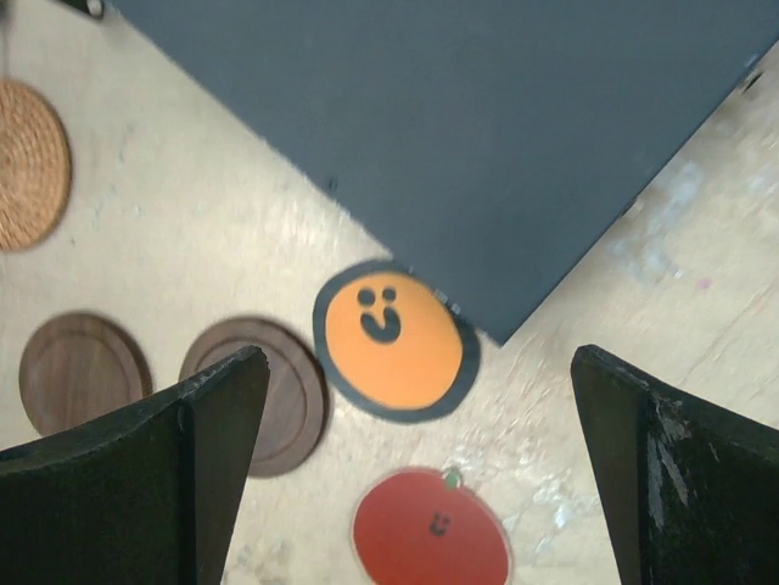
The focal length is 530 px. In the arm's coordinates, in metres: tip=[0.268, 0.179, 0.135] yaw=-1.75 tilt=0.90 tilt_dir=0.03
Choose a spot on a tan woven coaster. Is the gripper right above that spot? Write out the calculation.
Tan woven coaster: at (0, 140)
Going straight down, the gripper lands at: (483, 325)
Gap right in the picture: about -0.284 m
Gap up in the picture: about 0.107 m
Picture right, in the arm's axes = (cos(yaw), sin(yaw)) = (cos(-1.75), sin(-1.75)) = (-0.178, -0.984)
Picture up, in the arm's axes = (-sin(yaw), cos(yaw)) = (0.984, -0.178)
Move = gap right * picture right + gap up * picture up = -0.284 * (-0.178, -0.984) + 0.107 * (0.984, -0.178) = (0.156, 0.260) m
New position = tip + move = (0.268, 0.179) + (0.156, 0.260) = (0.424, 0.439) m
Length of the move = sqrt(0.156^2 + 0.260^2) = 0.303 m
Lined up (within 0.02 m)? 0.303 >= 0.02, so no
